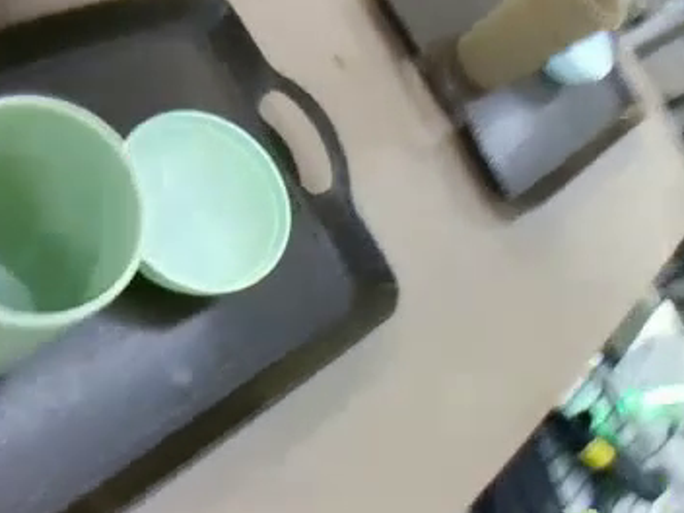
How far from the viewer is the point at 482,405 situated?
0.559 meters

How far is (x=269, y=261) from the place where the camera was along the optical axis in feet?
1.364

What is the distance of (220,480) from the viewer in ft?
1.363

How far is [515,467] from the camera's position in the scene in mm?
737

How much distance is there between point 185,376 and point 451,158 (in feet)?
1.094

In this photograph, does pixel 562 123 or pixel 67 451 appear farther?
pixel 562 123

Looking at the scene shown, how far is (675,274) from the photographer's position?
97.81 inches

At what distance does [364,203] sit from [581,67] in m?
0.351

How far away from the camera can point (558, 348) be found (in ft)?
2.095

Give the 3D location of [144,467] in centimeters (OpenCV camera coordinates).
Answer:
(-11.1, 11.8, 37.6)

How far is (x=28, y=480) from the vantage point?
0.345 m

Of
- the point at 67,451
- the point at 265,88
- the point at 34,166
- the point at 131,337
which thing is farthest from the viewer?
the point at 265,88

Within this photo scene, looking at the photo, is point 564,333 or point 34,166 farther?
point 564,333

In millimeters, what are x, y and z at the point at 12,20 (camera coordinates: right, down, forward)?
(-220, -162, 425)

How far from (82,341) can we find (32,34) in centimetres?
19.9

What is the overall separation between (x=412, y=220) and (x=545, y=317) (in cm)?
16.7

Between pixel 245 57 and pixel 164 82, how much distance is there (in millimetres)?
66

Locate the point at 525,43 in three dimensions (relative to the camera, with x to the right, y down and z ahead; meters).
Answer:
(0.172, -0.199, 0.628)

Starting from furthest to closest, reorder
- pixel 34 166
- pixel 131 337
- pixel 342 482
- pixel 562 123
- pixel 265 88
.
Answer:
pixel 562 123 > pixel 265 88 > pixel 342 482 > pixel 131 337 > pixel 34 166

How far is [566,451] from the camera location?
2.658 feet

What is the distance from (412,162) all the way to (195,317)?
25.7 cm

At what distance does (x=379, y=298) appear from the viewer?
51.0 centimetres

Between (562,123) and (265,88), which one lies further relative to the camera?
(562,123)
